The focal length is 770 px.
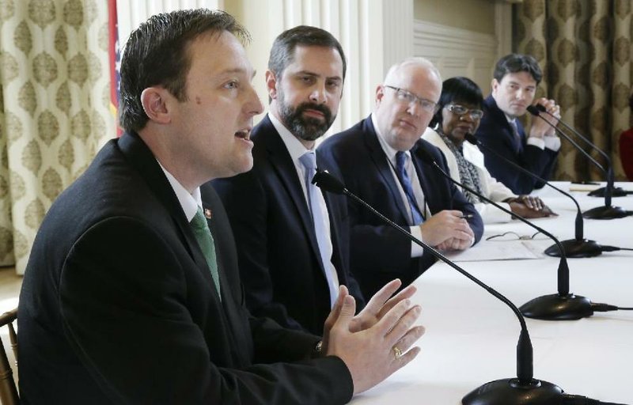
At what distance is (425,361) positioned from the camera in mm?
1281

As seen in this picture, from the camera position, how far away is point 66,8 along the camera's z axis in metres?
4.63

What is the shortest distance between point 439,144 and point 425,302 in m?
1.48

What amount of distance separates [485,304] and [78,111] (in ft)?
11.9

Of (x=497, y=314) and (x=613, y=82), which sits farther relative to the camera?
(x=613, y=82)

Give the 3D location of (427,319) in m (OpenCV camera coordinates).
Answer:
(0.22, 0.24, 1.55)

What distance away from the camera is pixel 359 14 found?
3420 mm

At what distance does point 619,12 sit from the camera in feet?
18.0

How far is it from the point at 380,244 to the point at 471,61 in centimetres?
341

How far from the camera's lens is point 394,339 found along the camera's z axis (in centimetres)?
120

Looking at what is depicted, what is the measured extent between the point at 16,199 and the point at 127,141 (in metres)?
3.68

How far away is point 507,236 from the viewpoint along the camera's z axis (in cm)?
256

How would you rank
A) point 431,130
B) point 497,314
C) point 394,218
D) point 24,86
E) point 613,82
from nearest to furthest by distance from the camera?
point 497,314 < point 394,218 < point 431,130 < point 24,86 < point 613,82

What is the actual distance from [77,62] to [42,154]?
0.60 m

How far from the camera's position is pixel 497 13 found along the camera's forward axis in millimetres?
5828

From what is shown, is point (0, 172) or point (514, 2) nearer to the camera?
point (0, 172)

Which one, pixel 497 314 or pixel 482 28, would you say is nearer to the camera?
pixel 497 314

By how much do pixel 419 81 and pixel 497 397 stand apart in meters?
1.73

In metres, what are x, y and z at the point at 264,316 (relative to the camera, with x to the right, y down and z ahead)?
(-0.11, 0.25, 1.68)

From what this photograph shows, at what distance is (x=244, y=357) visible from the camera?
1268mm

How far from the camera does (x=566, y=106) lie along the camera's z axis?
18.7 ft

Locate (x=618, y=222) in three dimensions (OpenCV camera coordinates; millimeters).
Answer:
(1079, 72, 2756)

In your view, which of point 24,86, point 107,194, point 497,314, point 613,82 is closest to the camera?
point 107,194
